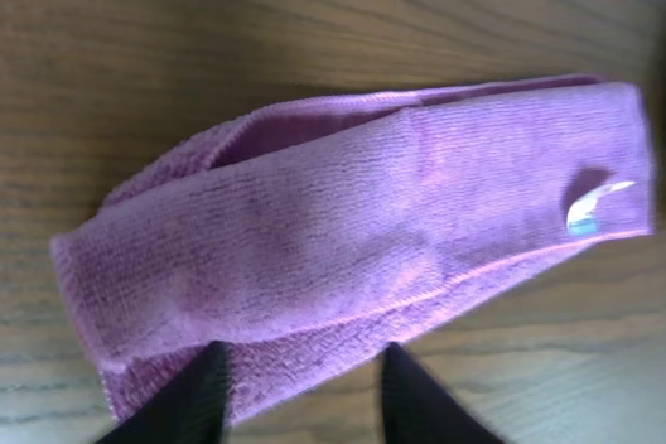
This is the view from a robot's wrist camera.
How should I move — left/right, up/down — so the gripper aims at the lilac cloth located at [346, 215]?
Right by 0.017 meters, then up by 0.009 meters.
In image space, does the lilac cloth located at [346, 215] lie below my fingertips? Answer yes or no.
No.
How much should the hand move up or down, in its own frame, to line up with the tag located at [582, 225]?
Down by 0.029 meters.
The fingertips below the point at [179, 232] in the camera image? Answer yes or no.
Yes.
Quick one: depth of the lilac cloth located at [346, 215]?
0.147 meters.
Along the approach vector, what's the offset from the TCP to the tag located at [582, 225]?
0.128 meters.
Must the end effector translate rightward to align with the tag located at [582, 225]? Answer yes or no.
Yes.
